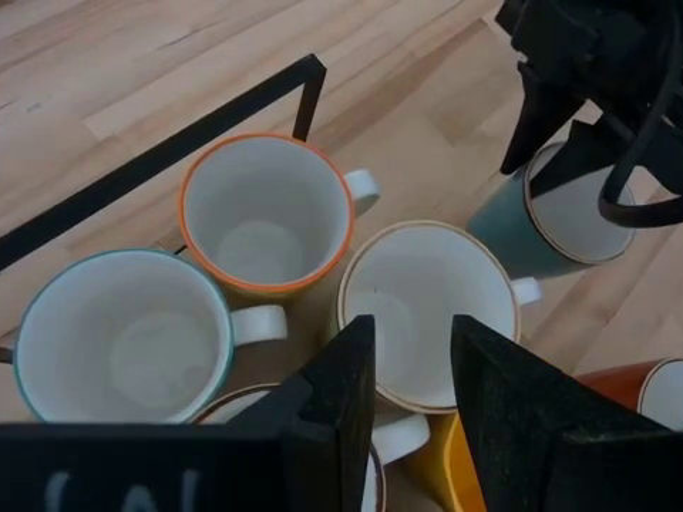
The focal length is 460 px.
Which one is more in the foreground, the point at <128, 41> or the point at <81, 278>?
Answer: Comparing the point at <128, 41> and the point at <81, 278>, the smaller distance from the camera belongs to the point at <81, 278>.
Is the camera more than 100 millimeters away from the point at <318, 162>? Return a boolean.
Answer: True
How do the point at <96, 114> and the point at <608, 66> compare, which is closer to the camera?
Answer: Of the point at <96, 114> and the point at <608, 66>, the camera is closer to the point at <608, 66>.
As seen in the photo, which lies farther from the camera: the point at <420, 115> or the point at <242, 194>?
Answer: Of the point at <420, 115> and the point at <242, 194>, the more remote from the camera is the point at <420, 115>.
